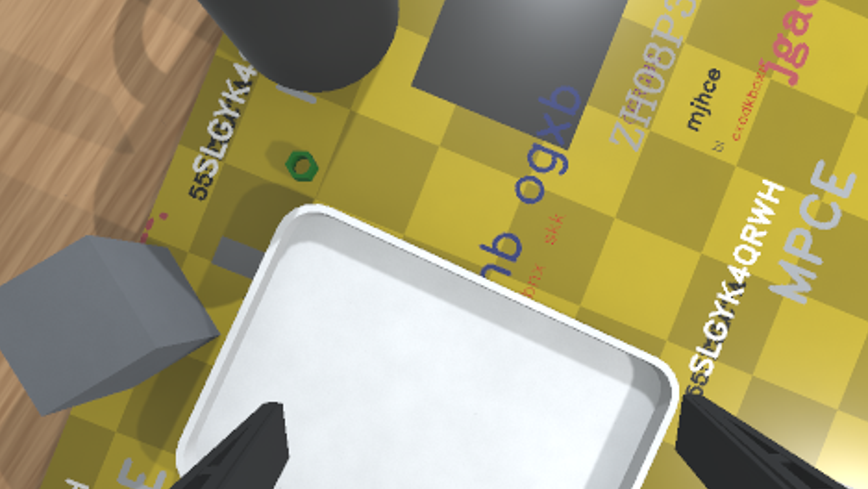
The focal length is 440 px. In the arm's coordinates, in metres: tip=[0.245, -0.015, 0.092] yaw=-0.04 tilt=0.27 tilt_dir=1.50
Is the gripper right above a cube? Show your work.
Cube: at (95, 321)
Where the gripper would land: (461, 360)
Error right in the image ~ -0.141 m
Error up in the image ~ 0.025 m
Image right, in the arm's axes = (cos(yaw), sin(yaw)) = (cos(-0.04), sin(-0.04)) = (0.999, -0.040)
Image up, in the arm's axes = (-sin(yaw), cos(yaw)) = (0.040, 0.999)
Move = error right * image right + error up * image up = -0.141 * (0.999, -0.040) + 0.025 * (0.040, 0.999) = (-0.140, 0.031) m
Target = tip + move = (0.245, -0.015) + (-0.140, 0.031) = (0.105, 0.016) m
Length of the move = sqrt((-0.140)**2 + 0.031**2) = 0.143 m
Lined up (within 0.02 m)? 0.143 >= 0.02, so no
